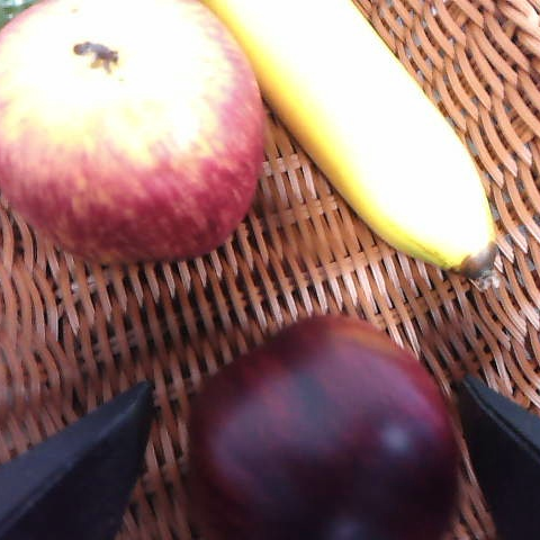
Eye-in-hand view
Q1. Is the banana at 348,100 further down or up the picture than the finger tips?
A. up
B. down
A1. A

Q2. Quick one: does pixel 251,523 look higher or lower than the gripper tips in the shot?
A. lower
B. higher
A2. A

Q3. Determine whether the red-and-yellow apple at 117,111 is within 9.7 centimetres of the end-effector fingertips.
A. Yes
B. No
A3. A

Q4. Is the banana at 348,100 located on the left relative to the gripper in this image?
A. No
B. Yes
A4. A

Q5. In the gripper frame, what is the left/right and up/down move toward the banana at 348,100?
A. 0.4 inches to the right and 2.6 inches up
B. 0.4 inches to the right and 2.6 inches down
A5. A

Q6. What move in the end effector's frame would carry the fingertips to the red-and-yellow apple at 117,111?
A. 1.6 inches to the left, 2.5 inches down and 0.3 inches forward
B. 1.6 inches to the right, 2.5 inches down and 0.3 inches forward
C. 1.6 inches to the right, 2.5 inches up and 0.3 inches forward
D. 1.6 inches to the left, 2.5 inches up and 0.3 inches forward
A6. D

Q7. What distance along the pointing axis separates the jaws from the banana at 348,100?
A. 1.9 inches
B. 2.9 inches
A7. A

